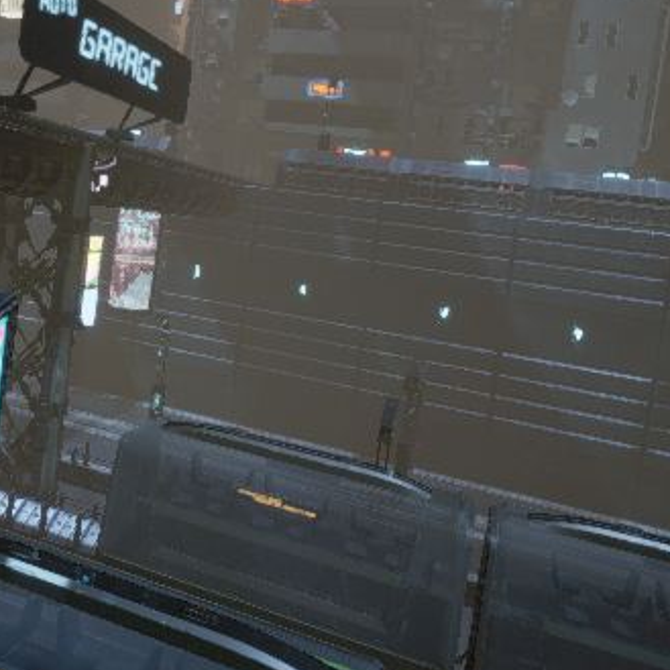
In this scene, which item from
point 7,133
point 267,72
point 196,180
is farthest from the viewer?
point 267,72

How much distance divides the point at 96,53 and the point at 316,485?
18.8 metres

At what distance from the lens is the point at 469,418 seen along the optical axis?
30.7 m

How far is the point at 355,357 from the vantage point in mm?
31420

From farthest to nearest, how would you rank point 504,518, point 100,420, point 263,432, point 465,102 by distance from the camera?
point 465,102, point 263,432, point 100,420, point 504,518

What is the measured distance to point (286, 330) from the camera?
32.0m

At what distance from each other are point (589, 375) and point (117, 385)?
75.2 feet

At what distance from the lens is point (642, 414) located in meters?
29.2

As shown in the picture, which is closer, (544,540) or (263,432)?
(544,540)

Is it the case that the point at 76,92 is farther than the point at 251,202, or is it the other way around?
the point at 76,92

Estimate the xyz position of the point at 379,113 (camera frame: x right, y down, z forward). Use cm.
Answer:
(261, -1385, 3935)

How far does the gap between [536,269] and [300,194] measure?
1109 centimetres

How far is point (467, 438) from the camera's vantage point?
31.1 metres

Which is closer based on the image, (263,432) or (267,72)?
(263,432)

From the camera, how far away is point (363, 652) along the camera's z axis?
1422 cm

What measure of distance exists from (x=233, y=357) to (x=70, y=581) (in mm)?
23936

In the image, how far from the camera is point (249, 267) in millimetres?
32183

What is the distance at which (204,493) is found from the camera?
54.9 feet

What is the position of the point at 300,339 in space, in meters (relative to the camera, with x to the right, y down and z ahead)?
(-1.86, 0.01, 31.88)

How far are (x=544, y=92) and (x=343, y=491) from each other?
3125cm

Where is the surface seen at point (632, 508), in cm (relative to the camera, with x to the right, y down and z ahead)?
(1204, 685, 3023)

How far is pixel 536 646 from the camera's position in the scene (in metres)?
16.1

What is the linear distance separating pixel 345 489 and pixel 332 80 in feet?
66.0
